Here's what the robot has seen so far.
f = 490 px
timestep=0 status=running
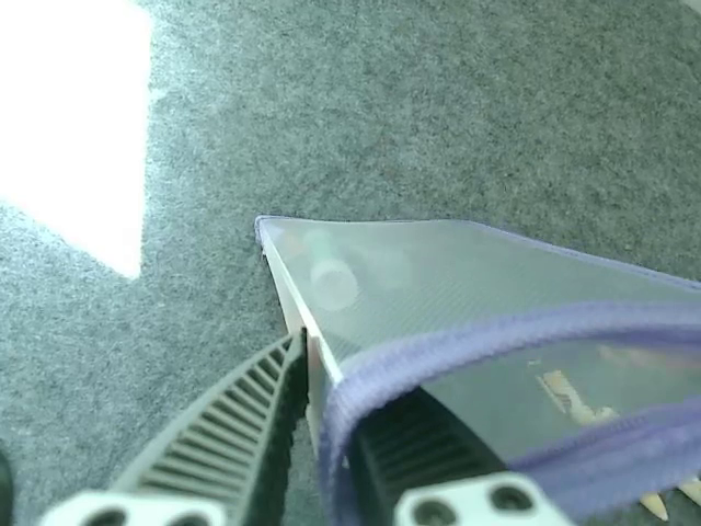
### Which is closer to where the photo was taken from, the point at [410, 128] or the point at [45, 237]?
point at [45, 237]

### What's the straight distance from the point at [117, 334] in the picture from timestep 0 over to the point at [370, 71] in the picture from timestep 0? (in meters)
0.222

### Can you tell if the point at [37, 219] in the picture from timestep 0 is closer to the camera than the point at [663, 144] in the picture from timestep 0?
Yep.

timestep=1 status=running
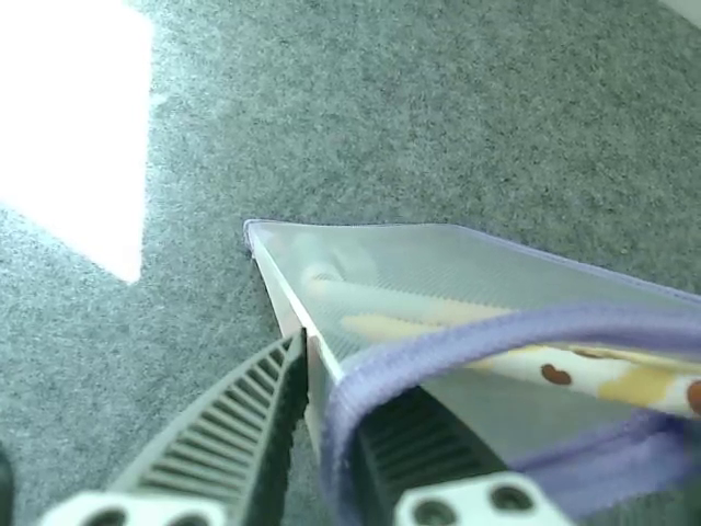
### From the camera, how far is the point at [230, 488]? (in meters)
0.082

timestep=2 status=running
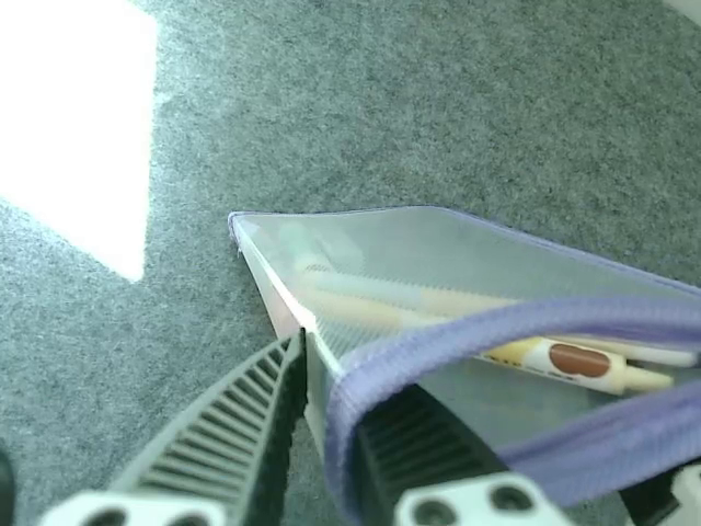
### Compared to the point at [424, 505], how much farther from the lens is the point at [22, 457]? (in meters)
0.171

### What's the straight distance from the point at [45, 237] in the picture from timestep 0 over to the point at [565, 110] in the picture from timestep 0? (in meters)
0.341

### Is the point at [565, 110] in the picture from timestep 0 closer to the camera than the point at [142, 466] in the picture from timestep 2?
Nope.

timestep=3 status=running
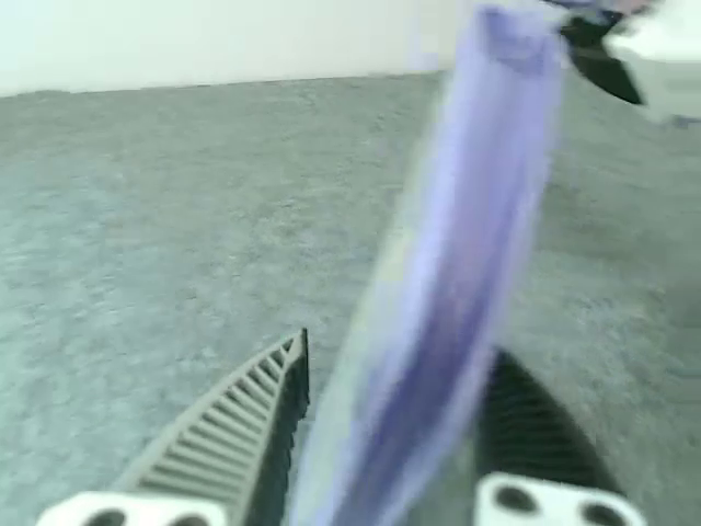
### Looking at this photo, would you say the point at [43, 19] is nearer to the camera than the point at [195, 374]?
Nope.

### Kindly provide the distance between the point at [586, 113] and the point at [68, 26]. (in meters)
0.485

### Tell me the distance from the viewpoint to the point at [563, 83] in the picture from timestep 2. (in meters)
0.362

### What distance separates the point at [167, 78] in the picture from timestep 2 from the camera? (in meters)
0.301

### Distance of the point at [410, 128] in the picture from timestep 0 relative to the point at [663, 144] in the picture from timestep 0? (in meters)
0.194

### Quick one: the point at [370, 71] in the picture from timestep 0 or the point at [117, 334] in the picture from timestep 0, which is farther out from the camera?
point at [370, 71] in the picture from timestep 0

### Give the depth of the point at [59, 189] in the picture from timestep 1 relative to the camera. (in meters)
0.274

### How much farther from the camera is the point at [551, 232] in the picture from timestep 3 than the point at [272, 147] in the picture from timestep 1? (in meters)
0.089

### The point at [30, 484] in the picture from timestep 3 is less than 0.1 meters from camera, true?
Nope.

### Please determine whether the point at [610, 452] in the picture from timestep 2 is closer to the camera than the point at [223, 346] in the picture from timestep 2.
Yep.

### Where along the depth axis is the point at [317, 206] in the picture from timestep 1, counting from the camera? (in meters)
0.303

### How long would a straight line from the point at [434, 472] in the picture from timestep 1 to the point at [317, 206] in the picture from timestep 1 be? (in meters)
0.232

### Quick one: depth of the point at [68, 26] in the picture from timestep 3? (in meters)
0.403

